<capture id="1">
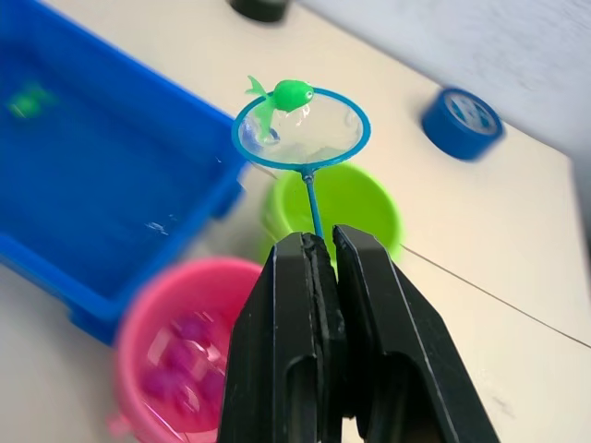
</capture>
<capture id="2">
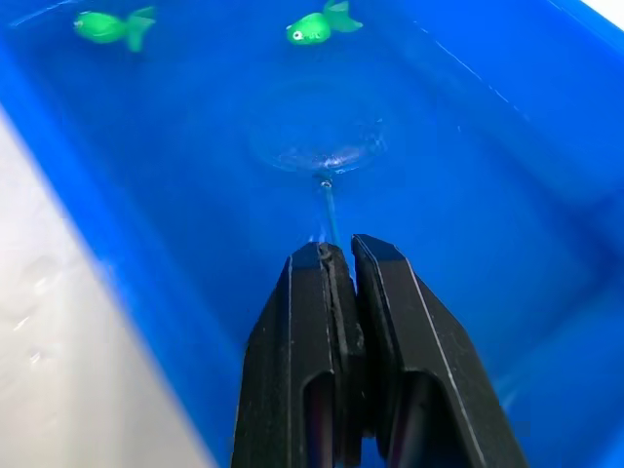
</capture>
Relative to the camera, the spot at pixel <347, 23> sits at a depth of 19 cm.
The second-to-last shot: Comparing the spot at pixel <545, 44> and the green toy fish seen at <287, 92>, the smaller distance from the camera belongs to the green toy fish seen at <287, 92>.
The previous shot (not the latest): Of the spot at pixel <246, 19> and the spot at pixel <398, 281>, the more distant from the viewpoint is the spot at pixel <246, 19>.
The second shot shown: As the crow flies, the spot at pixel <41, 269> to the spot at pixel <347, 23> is 19 cm.
